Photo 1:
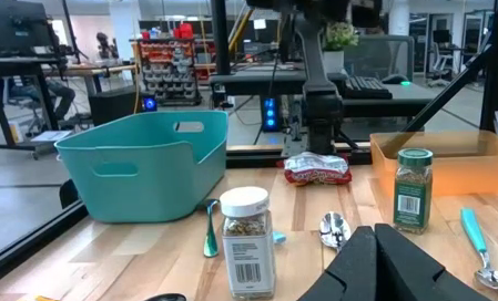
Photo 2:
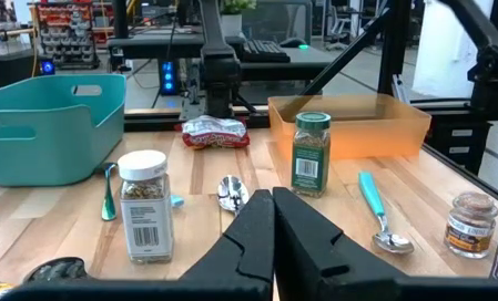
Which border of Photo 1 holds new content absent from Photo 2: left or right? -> left
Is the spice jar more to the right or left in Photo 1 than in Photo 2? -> right
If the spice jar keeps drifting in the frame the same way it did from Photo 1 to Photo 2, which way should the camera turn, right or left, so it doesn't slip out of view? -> left
